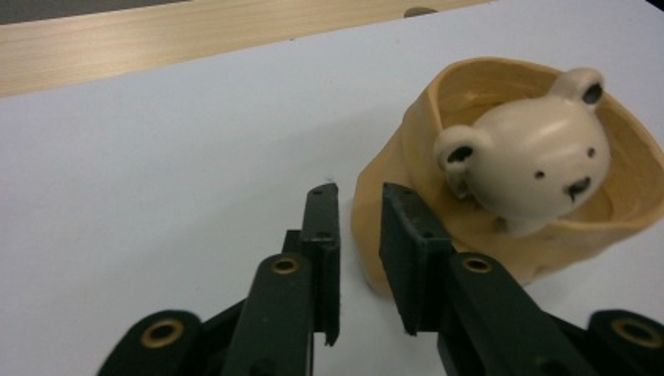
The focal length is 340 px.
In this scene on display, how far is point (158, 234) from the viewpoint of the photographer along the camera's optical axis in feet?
0.481

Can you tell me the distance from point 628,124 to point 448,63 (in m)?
0.158

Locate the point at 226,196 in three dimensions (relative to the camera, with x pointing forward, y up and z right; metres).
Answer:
(0.162, -0.004, -0.050)

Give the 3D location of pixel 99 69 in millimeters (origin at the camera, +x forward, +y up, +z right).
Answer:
(219, 77, -151)

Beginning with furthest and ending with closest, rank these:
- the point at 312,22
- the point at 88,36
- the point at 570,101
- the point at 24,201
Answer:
the point at 312,22 > the point at 88,36 > the point at 24,201 > the point at 570,101

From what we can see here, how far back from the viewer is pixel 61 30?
0.764ft

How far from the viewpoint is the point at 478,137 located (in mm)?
68

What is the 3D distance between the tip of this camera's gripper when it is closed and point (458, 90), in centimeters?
5.5

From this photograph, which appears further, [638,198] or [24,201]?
[24,201]

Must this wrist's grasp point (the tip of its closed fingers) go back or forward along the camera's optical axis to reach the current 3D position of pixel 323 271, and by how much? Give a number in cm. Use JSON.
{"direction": "back", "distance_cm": 3.9}

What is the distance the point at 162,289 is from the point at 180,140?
77 millimetres

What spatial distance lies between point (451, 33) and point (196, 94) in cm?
20.4

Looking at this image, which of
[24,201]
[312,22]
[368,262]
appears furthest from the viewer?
[312,22]

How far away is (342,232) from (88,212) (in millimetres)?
112

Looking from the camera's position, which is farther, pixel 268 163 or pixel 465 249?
pixel 268 163

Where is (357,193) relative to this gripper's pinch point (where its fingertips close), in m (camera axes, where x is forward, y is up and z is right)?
(0.020, 0.005, 0.001)

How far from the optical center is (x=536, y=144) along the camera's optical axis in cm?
6.4

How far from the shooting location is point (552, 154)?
6.3 cm

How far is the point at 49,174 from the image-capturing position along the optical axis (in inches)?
6.03

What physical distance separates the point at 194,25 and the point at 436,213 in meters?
0.256

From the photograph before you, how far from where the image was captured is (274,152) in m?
0.180

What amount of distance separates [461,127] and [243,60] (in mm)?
182

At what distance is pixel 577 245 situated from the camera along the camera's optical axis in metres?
0.090

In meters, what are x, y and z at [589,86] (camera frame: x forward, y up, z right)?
(0.066, 0.020, 0.051)

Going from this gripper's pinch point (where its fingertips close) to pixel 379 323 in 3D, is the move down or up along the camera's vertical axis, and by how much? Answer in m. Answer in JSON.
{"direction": "down", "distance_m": 0.049}

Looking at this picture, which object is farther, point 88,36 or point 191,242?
point 88,36

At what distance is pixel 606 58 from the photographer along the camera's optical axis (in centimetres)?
28.9
